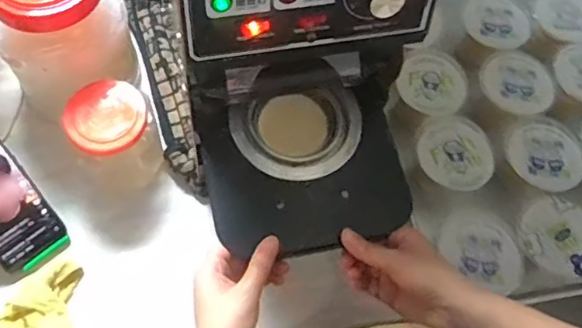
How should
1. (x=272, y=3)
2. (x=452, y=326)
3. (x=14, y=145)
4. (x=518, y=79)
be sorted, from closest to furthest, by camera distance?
(x=272, y=3) → (x=452, y=326) → (x=14, y=145) → (x=518, y=79)

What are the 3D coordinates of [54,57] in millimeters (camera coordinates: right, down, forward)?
(-293, -131, 670)

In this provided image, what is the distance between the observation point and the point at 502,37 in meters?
0.746

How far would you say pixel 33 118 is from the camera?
2.122 feet

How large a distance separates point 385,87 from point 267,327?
296 mm

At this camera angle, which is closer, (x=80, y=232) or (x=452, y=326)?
(x=452, y=326)

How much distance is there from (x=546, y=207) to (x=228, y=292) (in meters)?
0.384

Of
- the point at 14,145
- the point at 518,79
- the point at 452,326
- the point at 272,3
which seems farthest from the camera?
the point at 518,79

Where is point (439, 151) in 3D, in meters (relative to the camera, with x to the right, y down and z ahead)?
(0.173, -0.017, 0.677)

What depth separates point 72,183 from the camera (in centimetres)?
66.7

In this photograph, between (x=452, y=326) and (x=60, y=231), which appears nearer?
(x=452, y=326)

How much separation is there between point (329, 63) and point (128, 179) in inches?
12.18

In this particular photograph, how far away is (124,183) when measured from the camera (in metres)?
0.691

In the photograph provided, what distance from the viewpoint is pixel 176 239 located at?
70.5 centimetres

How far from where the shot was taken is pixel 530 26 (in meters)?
0.765

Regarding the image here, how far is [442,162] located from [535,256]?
0.137 meters

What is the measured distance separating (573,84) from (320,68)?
0.389 metres

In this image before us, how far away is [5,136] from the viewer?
0.630 m

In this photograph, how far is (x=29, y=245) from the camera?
24.77 inches

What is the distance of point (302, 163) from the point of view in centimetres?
54.8

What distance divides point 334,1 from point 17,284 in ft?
1.589

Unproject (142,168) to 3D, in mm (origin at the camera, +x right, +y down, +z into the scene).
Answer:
(-186, 5, 697)

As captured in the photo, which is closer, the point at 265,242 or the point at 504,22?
the point at 265,242
